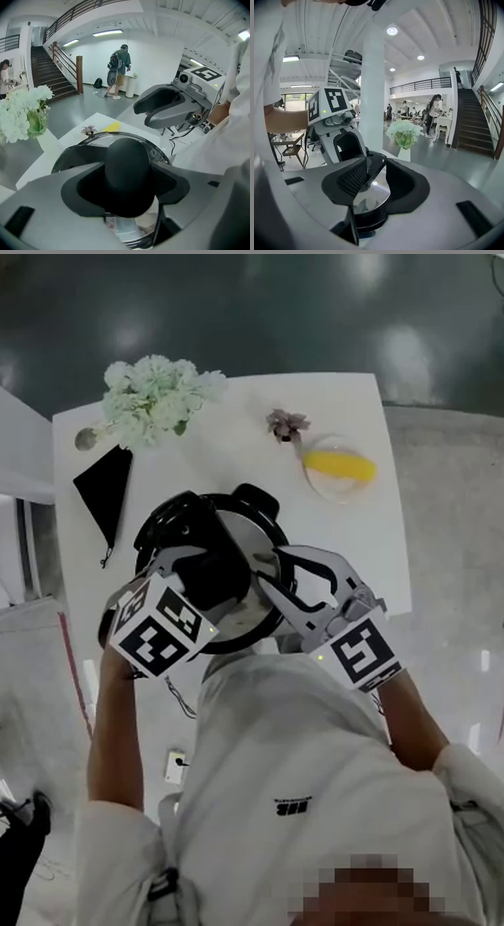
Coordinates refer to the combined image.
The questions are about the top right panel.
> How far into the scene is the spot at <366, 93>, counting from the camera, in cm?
around 84.6 centimetres
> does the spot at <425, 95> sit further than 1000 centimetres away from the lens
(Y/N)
N
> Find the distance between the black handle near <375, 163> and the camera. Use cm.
around 18.8 centimetres
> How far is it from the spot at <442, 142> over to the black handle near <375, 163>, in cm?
around 278.0 centimetres
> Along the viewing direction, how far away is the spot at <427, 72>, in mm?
around 4768 millimetres
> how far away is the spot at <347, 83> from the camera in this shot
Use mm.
around 976 millimetres
